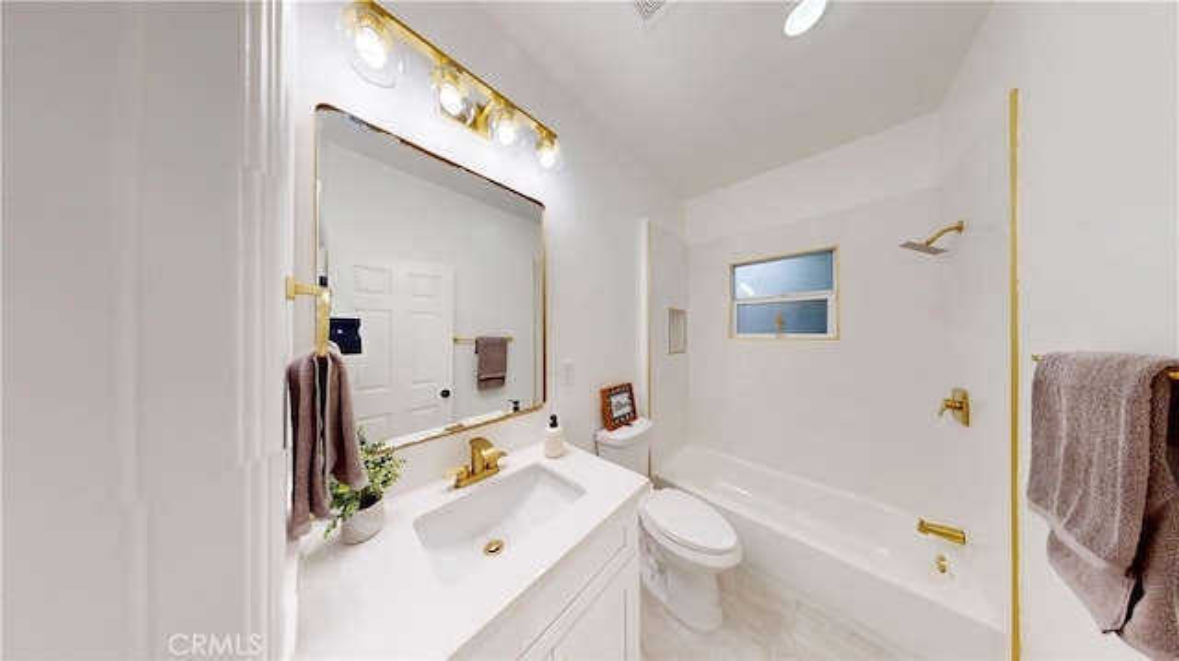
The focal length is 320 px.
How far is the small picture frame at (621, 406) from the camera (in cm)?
158.1
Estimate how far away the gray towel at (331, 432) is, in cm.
52.2
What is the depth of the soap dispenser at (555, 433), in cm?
110.5
